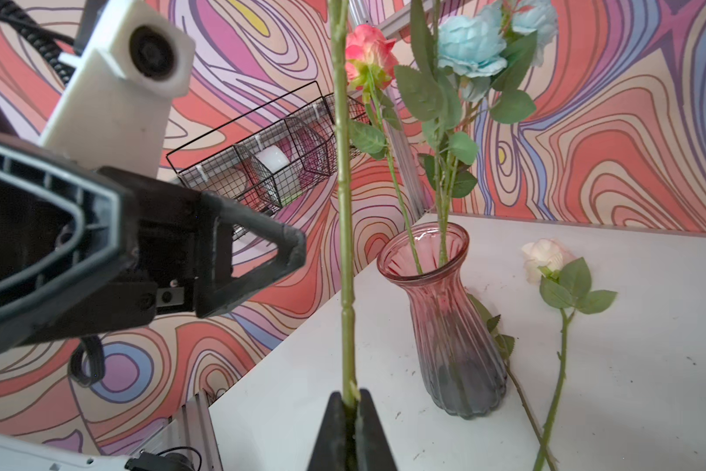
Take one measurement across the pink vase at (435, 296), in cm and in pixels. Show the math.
Real size: about 22.3 cm
Edges: (416, 226), (469, 418)
Apparent size = sqrt((469 - 416)^2 + (418 - 226)^2) = 199 px
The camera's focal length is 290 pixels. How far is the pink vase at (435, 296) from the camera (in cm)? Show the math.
Depth = focal length * real size / apparent size = 290 * 22.3 / 199 = 32.5 cm
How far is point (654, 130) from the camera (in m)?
0.444
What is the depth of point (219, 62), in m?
0.581
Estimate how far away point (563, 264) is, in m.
0.454
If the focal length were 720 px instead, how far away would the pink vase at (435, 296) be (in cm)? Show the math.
Depth = focal length * real size / apparent size = 720 * 22.3 / 199 = 80.7 cm
